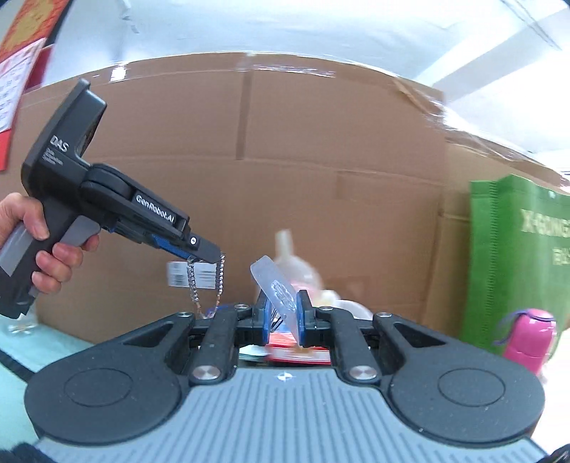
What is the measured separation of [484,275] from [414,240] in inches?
5.21

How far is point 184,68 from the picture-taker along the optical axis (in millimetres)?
319

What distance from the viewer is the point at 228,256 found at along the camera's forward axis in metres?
0.373

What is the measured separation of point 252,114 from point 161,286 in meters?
0.287

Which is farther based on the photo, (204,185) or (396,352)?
(204,185)

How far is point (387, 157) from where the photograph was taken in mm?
376

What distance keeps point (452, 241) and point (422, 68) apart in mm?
1295

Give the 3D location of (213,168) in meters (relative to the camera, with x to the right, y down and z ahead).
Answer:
(-0.105, -0.100, 0.349)

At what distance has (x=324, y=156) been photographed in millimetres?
365

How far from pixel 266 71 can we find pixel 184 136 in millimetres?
154

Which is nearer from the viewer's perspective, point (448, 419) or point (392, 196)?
point (448, 419)

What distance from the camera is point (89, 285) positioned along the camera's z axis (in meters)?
0.361

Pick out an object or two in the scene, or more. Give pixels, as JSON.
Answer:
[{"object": "watch band", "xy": [205, 283]}, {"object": "pink bottle", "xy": [531, 333]}, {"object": "green fabric bag", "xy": [520, 260]}]

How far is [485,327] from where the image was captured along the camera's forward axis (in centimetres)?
31.8

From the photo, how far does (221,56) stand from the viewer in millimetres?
324

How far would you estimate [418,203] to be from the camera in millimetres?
394

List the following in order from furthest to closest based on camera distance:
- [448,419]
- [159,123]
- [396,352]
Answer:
[159,123]
[396,352]
[448,419]

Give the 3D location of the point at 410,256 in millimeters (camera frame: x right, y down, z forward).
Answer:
(199, 26, 406)
